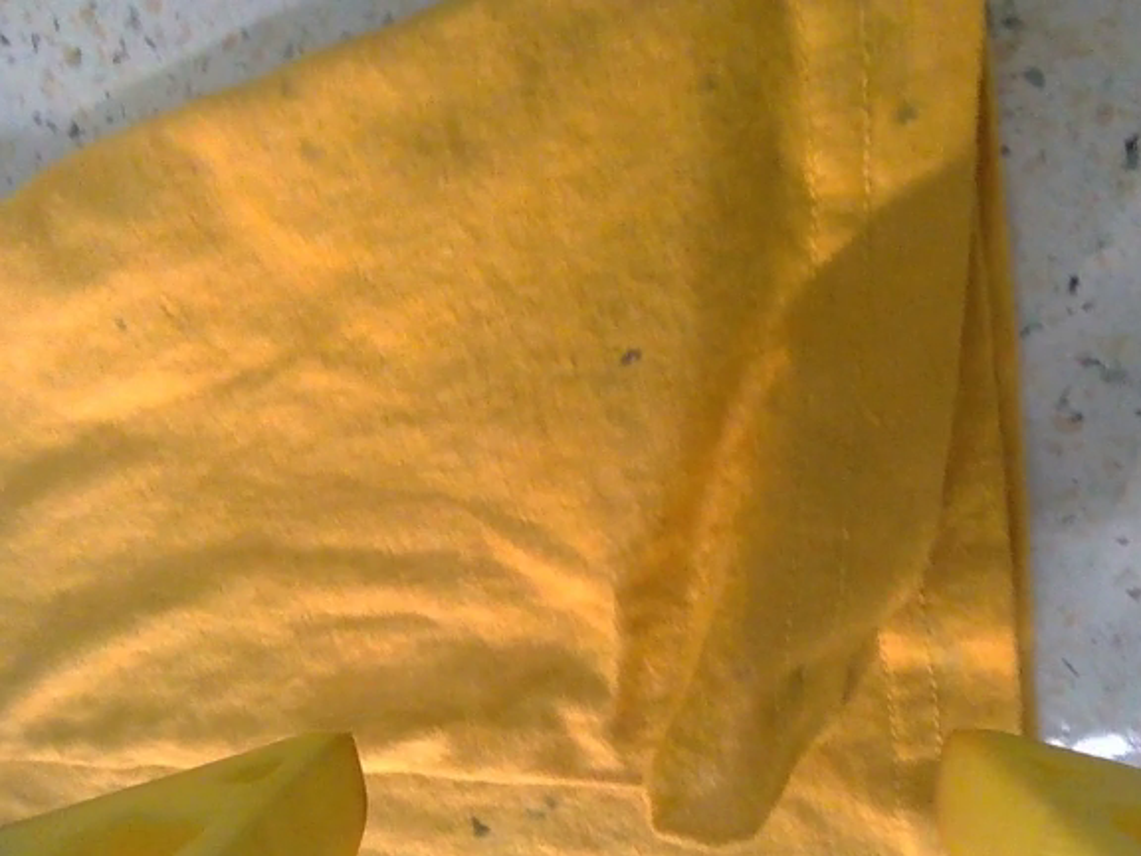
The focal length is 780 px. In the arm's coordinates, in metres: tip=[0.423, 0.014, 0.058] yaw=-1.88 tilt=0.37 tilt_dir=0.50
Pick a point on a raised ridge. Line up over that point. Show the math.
Raised ridge: pixel (793, 595)
Where the gripper would land: (704, 654)
Offset right in the image ~ 0.014 m
Offset up in the image ~ 0.011 m
Image right, in the arm's axes = (cos(yaw), sin(yaw)) = (cos(-1.88), sin(-1.88)) = (-0.304, -0.953)
Image up, in the arm's axes = (-sin(yaw), cos(yaw)) = (0.953, -0.304)
Move = offset right * image right + offset up * image up = 0.014 * (-0.304, -0.953) + 0.011 * (0.953, -0.304) = (0.006, -0.017) m
Goal = tip + move = (0.423, 0.014) + (0.006, -0.017) = (0.429, -0.003) m
Distance to move = sqrt(0.006**2 + (-0.017)**2) = 0.018 m
Lined up before moving (within 0.02 m)? 0.018 < 0.02, so yes
